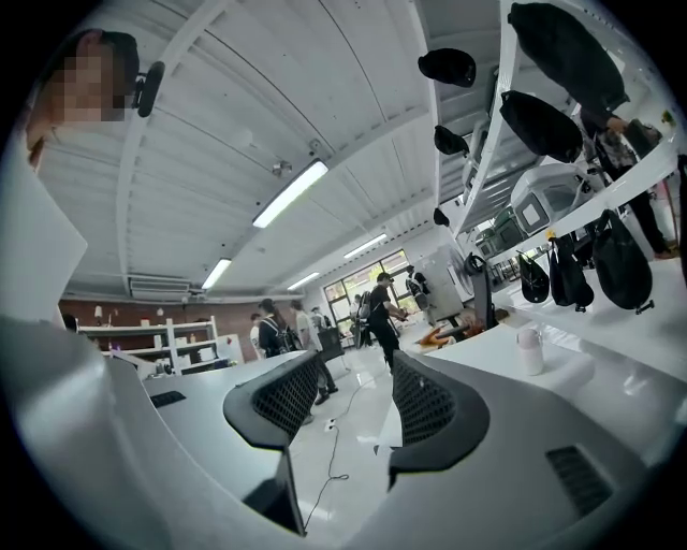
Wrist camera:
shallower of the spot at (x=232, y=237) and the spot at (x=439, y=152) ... spot at (x=439, y=152)
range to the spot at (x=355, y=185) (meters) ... 2.42
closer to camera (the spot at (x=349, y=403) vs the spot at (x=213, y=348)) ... spot at (x=349, y=403)
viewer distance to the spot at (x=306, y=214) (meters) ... 2.67
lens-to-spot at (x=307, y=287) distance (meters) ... 4.98
